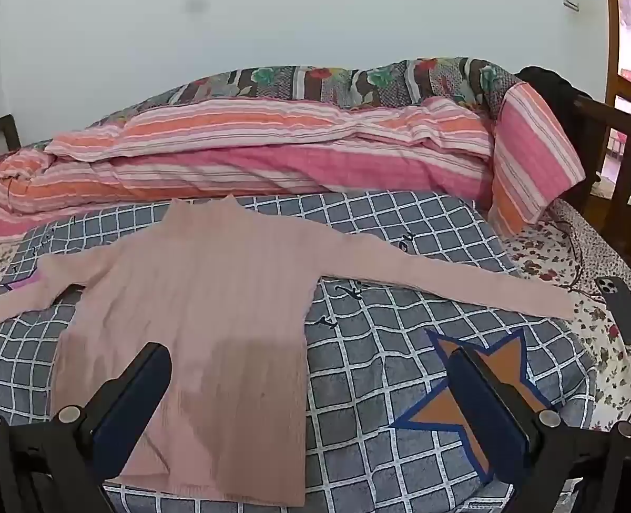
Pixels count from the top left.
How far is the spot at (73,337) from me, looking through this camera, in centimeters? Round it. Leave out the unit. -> 32
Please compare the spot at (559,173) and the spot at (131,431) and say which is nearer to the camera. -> spot at (131,431)
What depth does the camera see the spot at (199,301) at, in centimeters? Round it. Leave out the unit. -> 41
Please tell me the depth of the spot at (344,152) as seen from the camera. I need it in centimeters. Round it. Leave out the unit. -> 60
